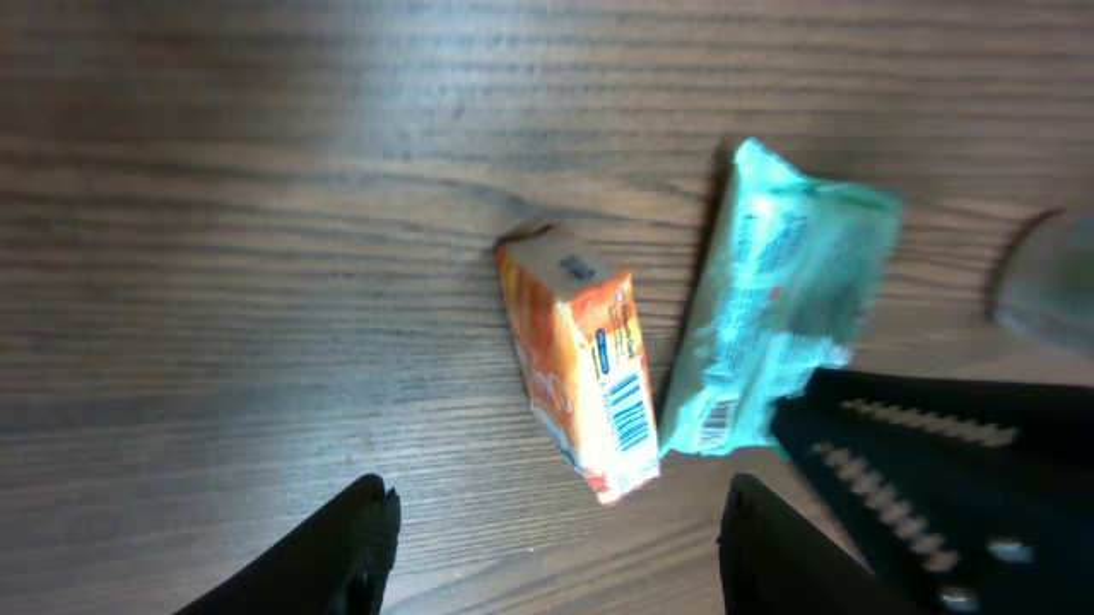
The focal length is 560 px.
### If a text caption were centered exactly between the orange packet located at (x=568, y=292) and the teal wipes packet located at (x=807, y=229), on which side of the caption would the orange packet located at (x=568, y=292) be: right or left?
left

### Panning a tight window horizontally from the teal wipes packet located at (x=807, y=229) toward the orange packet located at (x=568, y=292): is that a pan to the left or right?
left

